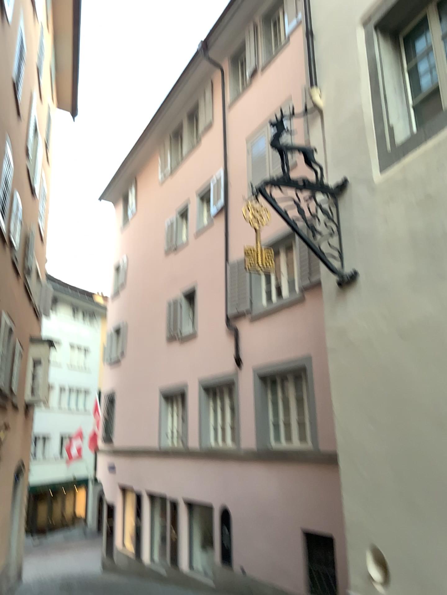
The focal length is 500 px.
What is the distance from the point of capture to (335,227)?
15.2 feet

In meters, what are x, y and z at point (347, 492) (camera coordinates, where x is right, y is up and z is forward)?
(1.04, -1.68, 4.24)

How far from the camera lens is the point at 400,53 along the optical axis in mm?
4277

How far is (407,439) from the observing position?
142 inches

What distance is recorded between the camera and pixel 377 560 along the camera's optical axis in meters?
3.81

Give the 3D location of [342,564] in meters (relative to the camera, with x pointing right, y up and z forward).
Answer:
(1.02, -2.34, 4.32)

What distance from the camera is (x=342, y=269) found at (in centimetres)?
448

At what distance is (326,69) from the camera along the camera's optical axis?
4.89 metres

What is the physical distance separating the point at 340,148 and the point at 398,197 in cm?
103

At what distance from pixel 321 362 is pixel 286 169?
187 cm

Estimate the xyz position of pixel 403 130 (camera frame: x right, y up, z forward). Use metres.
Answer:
(1.47, 1.37, 4.09)

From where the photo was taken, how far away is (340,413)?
4418mm

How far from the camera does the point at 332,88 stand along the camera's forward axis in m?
4.80

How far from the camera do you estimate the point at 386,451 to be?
3.82 meters

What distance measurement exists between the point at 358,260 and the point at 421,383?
124 cm
